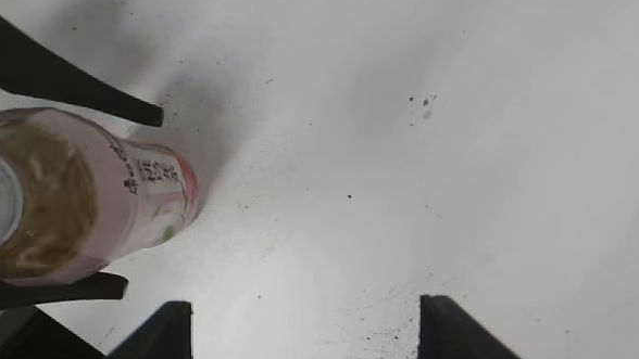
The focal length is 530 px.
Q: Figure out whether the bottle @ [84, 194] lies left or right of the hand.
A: left
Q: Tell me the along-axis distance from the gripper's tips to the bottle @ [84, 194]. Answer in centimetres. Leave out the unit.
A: 6.6
